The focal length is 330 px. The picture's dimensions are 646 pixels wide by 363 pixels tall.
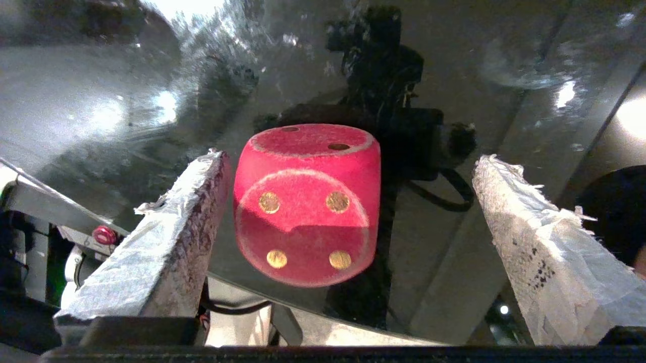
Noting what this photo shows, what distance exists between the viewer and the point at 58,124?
0.171m

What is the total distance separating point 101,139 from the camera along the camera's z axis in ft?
0.563

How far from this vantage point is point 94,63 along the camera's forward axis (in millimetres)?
160

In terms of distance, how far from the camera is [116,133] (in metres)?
0.169

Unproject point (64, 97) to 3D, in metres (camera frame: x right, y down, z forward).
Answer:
(-0.134, -0.045, 0.167)

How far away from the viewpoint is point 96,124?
0.172 metres

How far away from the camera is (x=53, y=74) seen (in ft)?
0.531

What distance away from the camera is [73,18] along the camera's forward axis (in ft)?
0.491

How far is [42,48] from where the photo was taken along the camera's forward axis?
0.155 meters

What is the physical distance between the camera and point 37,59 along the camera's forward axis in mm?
158
